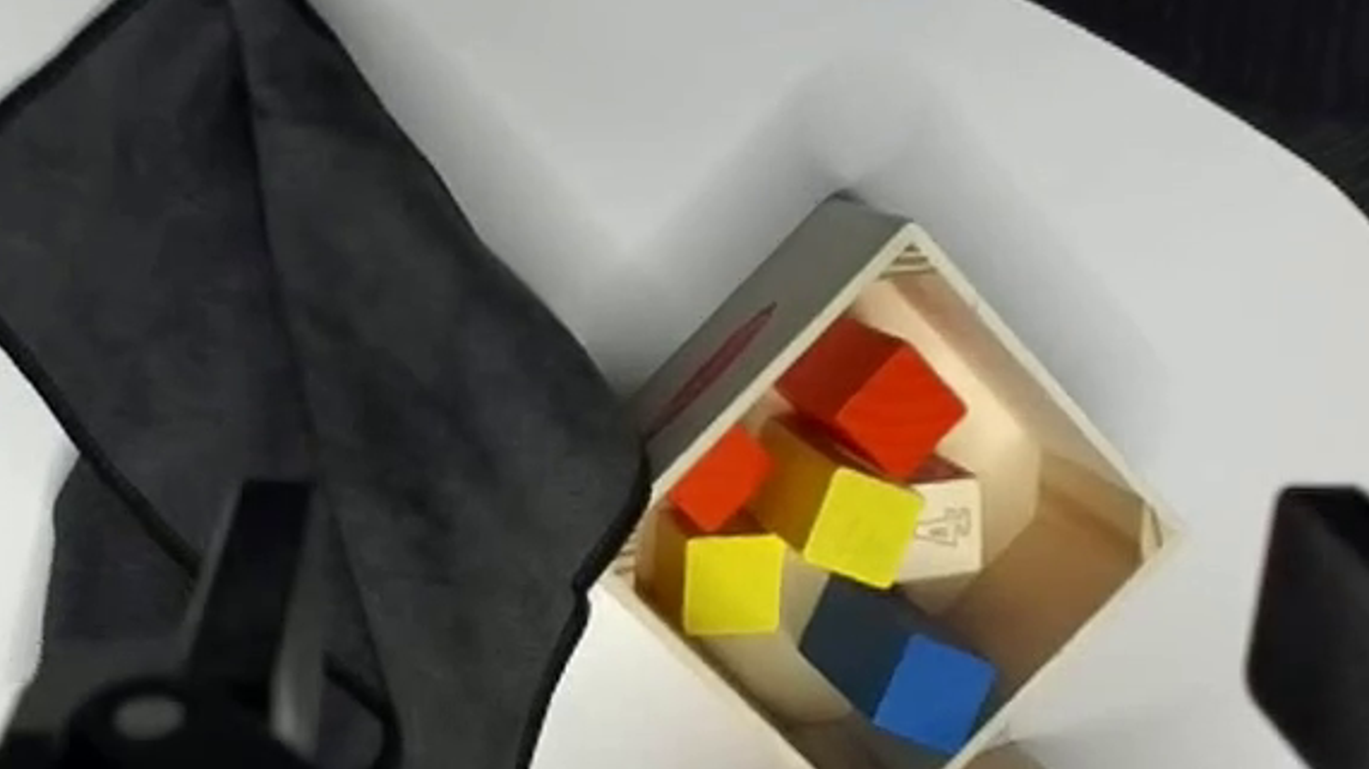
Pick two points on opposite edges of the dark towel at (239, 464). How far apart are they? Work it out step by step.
Physical size ≈ 17.0 cm
Edges: (46, 618), (497, 261)
Size in the image = sqrt((497 - 46)^2 + (618 - 261)^2) = 575 px
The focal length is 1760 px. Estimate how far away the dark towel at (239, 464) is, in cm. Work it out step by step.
Depth = focal length * physical size / size in the image = 1760 * 17.0 / 575 = 52.0 cm
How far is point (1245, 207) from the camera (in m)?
0.561
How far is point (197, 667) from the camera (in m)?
0.124
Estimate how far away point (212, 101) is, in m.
0.483
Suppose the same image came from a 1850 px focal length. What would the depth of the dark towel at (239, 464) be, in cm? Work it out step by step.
Depth = focal length * physical size / size in the image = 1850 * 17.0 / 575 = 54.7 cm
